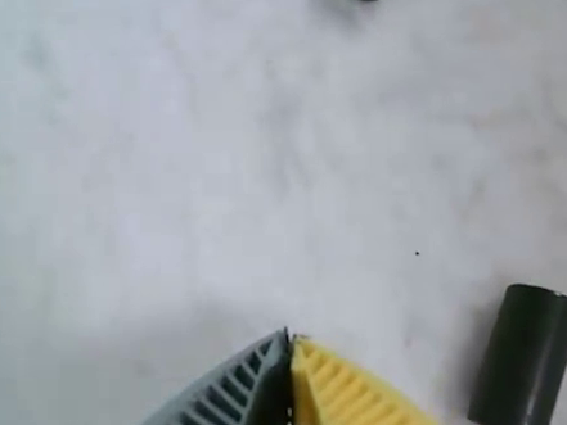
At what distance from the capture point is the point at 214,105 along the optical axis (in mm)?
163

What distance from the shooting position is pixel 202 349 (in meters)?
0.145

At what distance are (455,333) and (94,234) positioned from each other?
9.6 cm

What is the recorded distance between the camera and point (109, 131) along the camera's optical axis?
0.536 feet

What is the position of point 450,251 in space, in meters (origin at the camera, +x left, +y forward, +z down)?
(-0.043, 0.146, 0.010)

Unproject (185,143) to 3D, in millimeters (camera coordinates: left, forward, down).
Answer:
(26, 161, -19)

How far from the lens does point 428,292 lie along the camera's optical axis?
14.4 centimetres

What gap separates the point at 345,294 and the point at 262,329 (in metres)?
0.022

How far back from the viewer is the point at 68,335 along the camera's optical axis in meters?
0.149

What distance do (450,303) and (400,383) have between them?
2.4 cm

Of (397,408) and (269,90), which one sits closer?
(397,408)

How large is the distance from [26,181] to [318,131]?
7.9cm

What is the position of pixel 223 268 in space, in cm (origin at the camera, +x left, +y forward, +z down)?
(1.6, 15.0, 1.5)

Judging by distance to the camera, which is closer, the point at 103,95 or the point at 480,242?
the point at 480,242

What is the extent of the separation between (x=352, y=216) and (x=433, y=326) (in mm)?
35

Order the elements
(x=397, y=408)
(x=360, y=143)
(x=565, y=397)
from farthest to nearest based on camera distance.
(x=360, y=143) > (x=565, y=397) > (x=397, y=408)

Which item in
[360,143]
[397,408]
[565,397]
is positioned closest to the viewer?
[397,408]

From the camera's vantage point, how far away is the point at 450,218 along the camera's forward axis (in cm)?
14.8

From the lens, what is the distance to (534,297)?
12.9 centimetres

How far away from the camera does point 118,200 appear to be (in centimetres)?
15.8

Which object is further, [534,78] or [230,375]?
[534,78]

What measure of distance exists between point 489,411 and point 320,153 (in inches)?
3.02

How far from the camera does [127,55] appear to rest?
16.9 centimetres
